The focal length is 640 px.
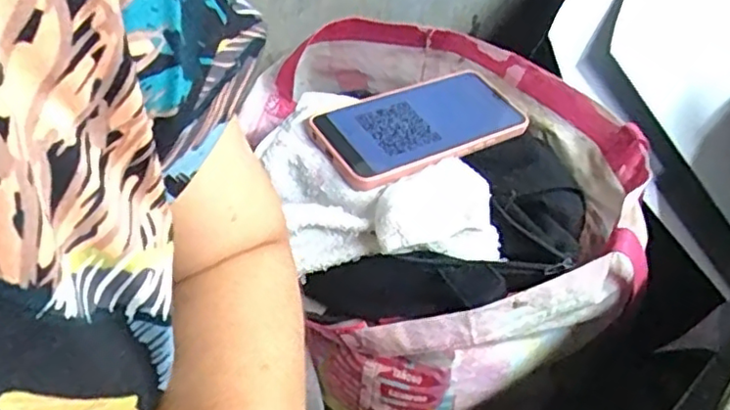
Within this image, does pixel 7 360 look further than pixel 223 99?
No

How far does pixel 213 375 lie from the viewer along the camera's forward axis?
246mm

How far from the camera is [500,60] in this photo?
569 millimetres

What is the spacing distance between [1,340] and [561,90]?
1.563 feet

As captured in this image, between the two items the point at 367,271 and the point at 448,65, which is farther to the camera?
the point at 448,65

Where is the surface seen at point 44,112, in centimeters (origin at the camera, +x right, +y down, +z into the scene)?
(-9.5, -2.8, 19.1)

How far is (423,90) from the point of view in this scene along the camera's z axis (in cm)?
52.2

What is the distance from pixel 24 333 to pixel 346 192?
0.278m

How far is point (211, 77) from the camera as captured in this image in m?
0.243

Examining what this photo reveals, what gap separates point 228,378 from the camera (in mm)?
243

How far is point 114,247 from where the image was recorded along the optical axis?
21.0 centimetres

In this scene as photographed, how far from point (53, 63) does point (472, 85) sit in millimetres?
408

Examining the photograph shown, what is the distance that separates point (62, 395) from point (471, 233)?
27.9cm

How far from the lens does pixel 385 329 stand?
407 millimetres

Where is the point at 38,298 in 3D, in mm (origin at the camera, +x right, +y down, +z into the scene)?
(-95, 27, 188)

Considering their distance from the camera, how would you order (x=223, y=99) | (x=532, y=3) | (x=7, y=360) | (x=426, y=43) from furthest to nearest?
(x=532, y=3) > (x=426, y=43) > (x=223, y=99) > (x=7, y=360)

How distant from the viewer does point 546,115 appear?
557 mm

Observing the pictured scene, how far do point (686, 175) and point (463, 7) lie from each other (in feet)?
1.175

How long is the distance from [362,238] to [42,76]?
26.3cm

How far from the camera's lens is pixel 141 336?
23.0 cm

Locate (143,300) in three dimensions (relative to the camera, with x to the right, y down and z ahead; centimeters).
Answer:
(-7.6, 3.3, 22.1)

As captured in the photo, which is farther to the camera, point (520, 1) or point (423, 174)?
point (520, 1)

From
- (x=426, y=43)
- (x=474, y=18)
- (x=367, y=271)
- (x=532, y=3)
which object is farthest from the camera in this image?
(x=532, y=3)
